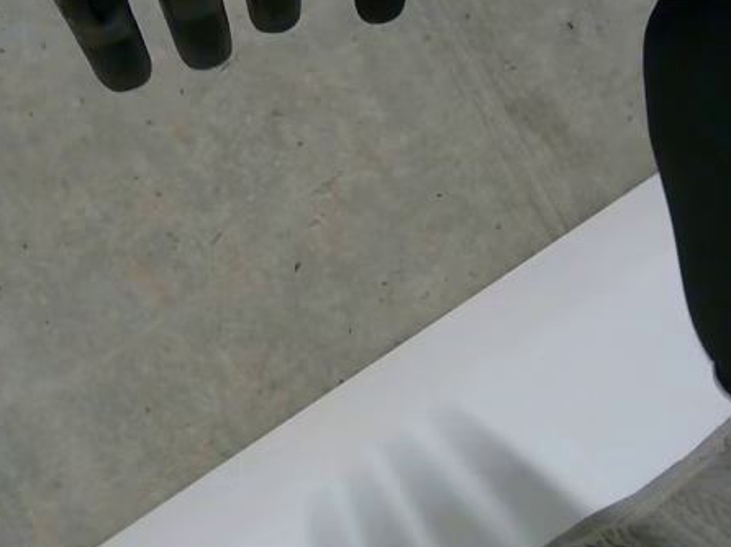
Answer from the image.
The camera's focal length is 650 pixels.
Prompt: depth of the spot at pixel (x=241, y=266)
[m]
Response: Seen from the camera, the spot at pixel (x=241, y=266) lies at a depth of 0.510 metres.

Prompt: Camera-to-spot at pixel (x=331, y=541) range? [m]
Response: The spot at pixel (x=331, y=541) has a depth from the camera of 0.296 metres.

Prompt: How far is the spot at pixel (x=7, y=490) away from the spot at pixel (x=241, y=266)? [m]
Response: The spot at pixel (x=7, y=490) and the spot at pixel (x=241, y=266) sit about 0.238 metres from each other.

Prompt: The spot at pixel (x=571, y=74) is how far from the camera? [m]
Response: From where the picture was taken, the spot at pixel (x=571, y=74) is about 0.545 metres away.

